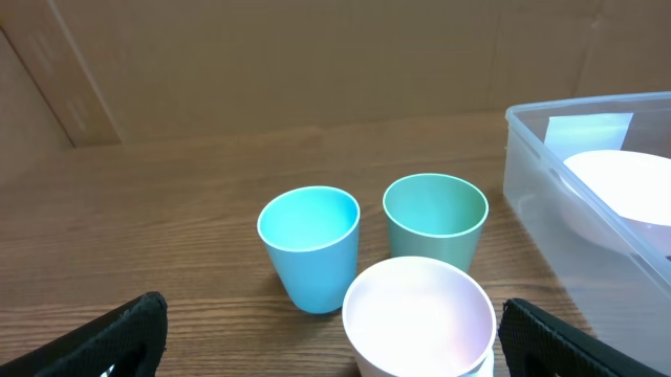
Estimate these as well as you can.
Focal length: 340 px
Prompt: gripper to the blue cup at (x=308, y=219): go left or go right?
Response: left

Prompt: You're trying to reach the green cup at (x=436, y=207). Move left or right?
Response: right

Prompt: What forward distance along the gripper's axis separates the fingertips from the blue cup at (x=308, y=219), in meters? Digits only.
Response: 0.179

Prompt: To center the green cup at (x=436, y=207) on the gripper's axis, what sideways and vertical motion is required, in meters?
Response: 0.086 right / 0.071 down

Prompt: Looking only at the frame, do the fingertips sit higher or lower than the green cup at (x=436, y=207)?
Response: lower

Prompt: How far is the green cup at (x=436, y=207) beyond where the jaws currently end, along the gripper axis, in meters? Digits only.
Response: 0.186

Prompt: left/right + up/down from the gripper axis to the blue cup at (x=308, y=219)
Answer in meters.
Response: 0.024 left / 0.078 down

